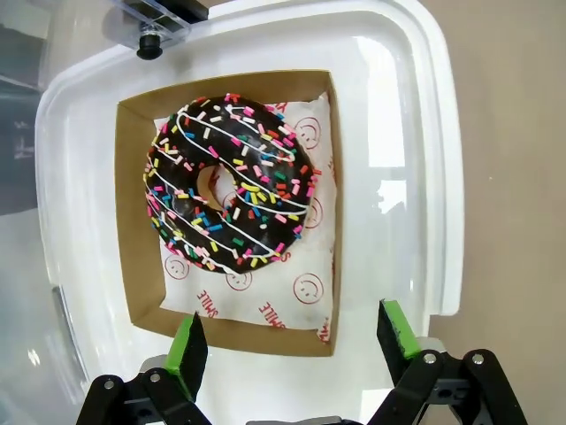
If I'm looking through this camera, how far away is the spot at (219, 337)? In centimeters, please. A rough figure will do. 18 cm from the camera.
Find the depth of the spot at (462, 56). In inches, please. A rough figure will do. It's about 6 in away.
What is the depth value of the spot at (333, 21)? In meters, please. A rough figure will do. Roughly 0.15 m.
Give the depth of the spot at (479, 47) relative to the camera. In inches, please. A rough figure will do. It's roughly 6 in from the lens.
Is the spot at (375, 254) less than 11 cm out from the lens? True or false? False
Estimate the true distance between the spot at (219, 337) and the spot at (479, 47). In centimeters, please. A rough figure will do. Estimated: 23 cm.
